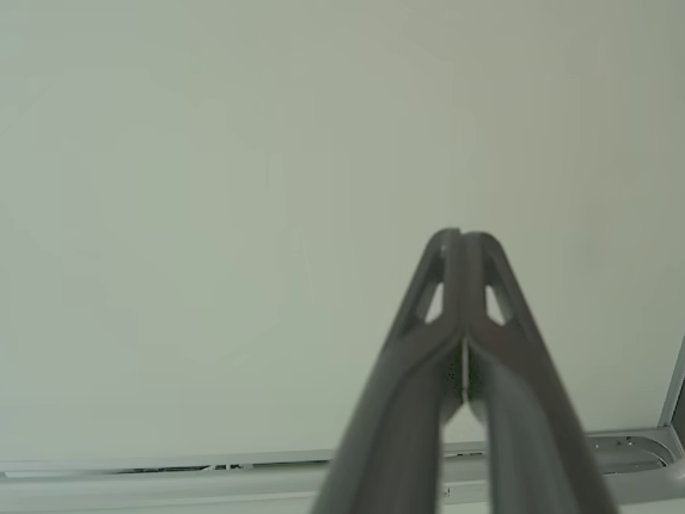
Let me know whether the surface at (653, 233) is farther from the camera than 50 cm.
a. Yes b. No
a
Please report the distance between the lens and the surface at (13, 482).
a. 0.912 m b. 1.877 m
a
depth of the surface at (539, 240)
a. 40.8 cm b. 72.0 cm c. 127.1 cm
b
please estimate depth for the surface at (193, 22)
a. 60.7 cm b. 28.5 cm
a
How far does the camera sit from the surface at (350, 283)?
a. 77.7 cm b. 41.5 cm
a
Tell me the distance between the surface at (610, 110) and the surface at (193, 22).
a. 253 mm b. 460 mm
b
